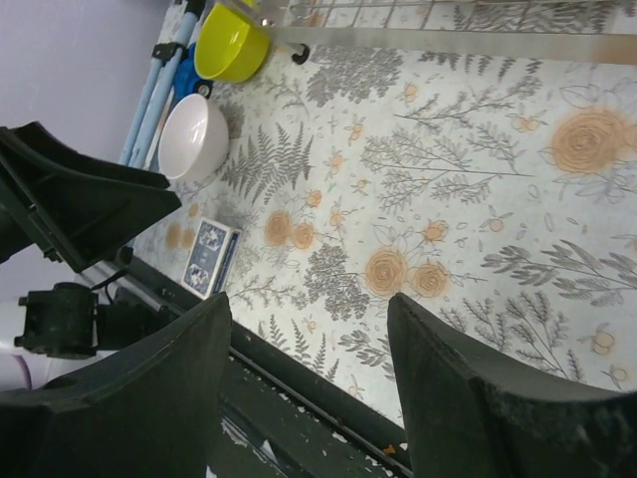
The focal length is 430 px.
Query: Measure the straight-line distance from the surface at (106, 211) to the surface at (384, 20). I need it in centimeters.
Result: 31.3 centimeters
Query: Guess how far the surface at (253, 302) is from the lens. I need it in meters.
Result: 0.468 meters
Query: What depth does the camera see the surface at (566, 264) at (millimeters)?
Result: 277 millimeters
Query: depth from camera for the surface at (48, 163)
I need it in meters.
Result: 0.275 meters
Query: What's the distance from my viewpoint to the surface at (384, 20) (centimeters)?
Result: 42.1 centimeters
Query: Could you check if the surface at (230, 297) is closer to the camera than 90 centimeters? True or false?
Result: True
